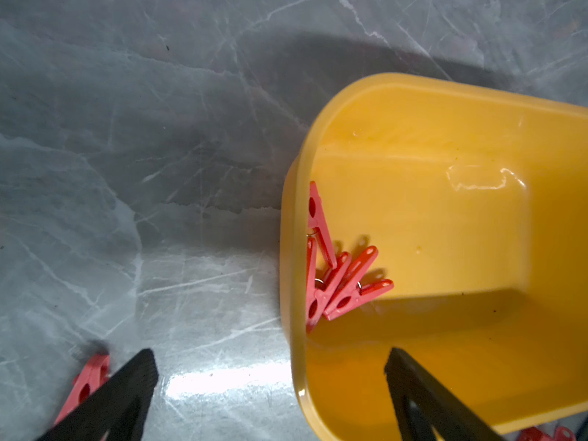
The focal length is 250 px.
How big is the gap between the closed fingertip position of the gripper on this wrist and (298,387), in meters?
0.015

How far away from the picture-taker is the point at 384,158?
18.3 centimetres

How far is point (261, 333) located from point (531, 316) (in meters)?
0.219

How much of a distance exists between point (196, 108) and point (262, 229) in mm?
81

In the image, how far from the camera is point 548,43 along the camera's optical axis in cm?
24.3

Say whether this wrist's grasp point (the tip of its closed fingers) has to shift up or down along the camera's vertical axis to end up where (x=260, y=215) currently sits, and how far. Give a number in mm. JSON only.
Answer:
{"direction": "up", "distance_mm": 54}

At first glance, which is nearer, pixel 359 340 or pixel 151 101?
pixel 151 101

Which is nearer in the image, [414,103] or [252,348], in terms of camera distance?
[414,103]

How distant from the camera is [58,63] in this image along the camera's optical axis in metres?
0.124

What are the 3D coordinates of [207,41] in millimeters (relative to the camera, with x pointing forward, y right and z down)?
(148, -54, -103)

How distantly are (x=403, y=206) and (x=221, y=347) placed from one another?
6.19 inches

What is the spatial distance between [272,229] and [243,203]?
2.5cm

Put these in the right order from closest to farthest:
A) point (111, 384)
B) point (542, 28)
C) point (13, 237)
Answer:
point (111, 384)
point (13, 237)
point (542, 28)

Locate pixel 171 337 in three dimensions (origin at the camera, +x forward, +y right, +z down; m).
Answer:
(0.144, -0.074, 0.066)

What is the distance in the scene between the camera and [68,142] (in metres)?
0.126

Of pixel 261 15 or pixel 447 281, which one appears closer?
pixel 261 15

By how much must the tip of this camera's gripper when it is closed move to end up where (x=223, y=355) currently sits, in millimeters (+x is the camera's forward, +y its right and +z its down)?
(59, -38, 30)

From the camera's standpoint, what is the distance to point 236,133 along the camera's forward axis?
154 millimetres

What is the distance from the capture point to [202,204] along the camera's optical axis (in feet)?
0.487

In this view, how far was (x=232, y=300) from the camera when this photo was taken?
15.5 cm

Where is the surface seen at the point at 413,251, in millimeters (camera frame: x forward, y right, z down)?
(193, 90, 22)

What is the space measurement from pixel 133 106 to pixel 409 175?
0.188m

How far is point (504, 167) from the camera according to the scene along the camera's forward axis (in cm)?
21.6

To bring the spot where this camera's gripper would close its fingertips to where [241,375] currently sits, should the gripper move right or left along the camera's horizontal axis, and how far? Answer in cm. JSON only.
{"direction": "left", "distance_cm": 2.8}

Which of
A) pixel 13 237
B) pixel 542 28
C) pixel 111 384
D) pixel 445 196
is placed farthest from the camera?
pixel 542 28

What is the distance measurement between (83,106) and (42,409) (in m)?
0.157

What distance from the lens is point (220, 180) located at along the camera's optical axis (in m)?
0.152
